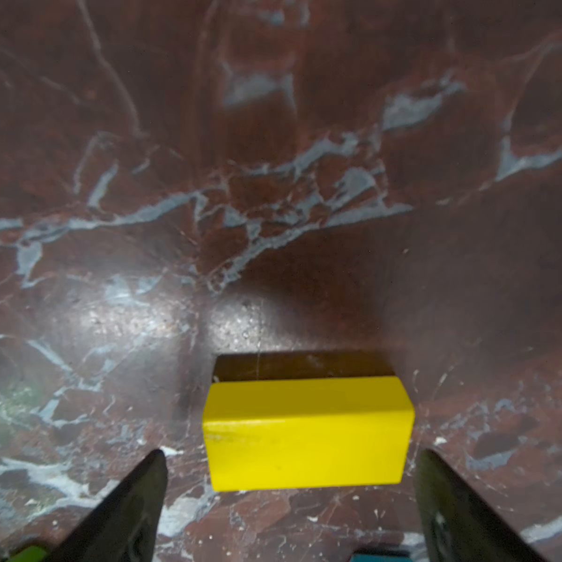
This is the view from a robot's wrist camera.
- How far should the hand move laterally to line up with the yellow block at (307, 433), in millimeters?
- right: 4 millimetres
- To aim straight at the yellow block at (307, 433), how far up or down in the tool frame should the gripper travel, in millimeters?
- up: 10 millimetres
